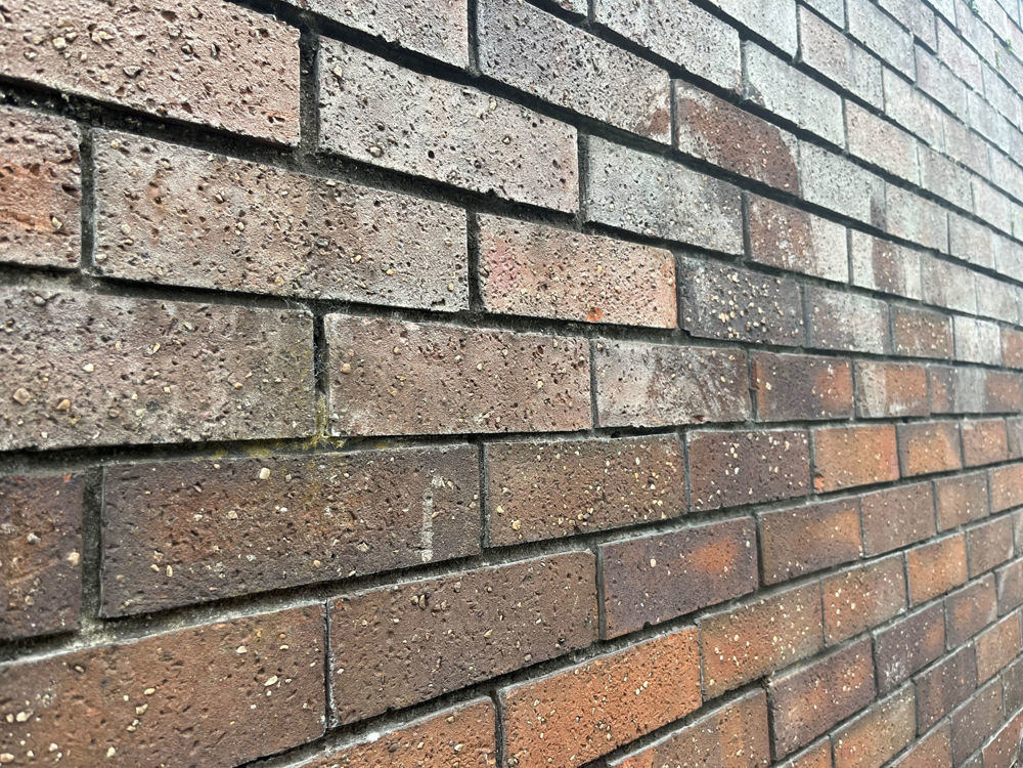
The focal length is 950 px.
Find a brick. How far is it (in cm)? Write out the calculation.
Position in the image: (279, 522)
Endpoints: (104, 544), (476, 498)
Span in pixels = sqrt((476 - 104)^2 + (544 - 498)^2) = 375 px
Physical span: about 18.6 cm
Depth = focal length * physical span / span in pixels = 950 * 18.6 / 375 = 47.1 cm
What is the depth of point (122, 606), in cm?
42.8
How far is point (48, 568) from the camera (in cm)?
41.3
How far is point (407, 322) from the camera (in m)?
0.531
